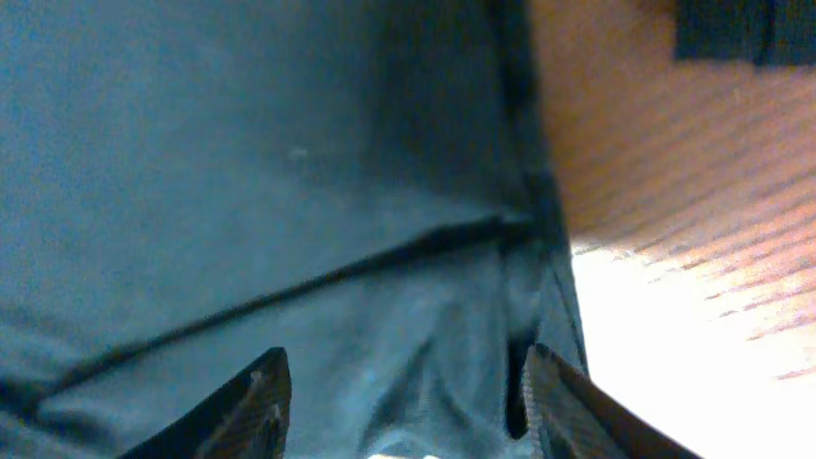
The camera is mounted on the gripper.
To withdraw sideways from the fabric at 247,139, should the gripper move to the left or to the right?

right

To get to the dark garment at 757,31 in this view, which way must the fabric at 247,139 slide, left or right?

right

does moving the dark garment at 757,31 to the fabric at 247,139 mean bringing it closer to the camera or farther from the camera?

farther

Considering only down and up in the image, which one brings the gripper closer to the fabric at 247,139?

up

